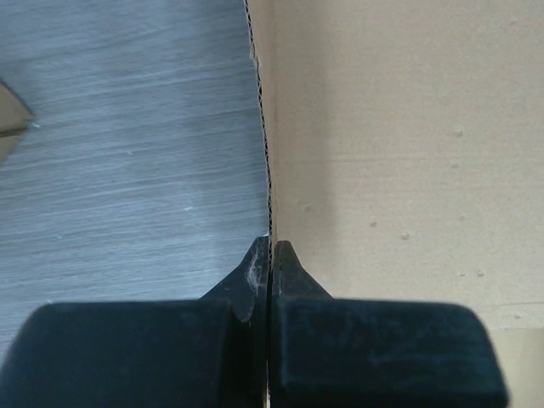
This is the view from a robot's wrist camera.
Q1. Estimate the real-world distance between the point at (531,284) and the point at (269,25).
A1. Roughly 26.2 cm.

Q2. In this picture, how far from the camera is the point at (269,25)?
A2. The point at (269,25) sits about 20.2 cm away.

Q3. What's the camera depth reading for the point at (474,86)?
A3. I'd say 20.9 cm.

